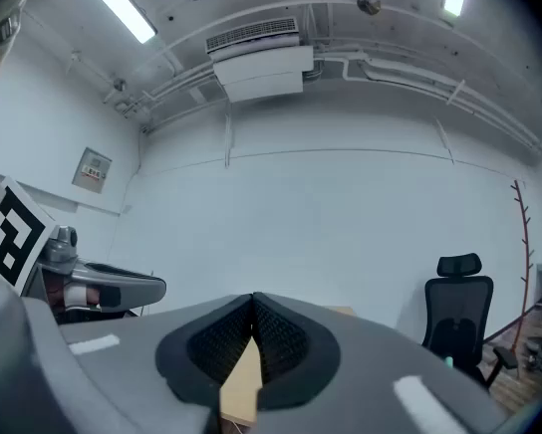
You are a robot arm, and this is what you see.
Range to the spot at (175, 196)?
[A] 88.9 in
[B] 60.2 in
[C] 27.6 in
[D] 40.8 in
B
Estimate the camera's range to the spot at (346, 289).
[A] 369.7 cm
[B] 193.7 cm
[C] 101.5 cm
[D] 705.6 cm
C
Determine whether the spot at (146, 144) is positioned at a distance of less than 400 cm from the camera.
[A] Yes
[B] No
A
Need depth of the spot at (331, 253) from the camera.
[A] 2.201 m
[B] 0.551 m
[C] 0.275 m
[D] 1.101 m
D
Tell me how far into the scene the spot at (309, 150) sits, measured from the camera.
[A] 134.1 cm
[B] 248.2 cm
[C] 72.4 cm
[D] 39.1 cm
A
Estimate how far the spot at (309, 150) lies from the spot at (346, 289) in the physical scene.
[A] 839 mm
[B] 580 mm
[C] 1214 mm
C
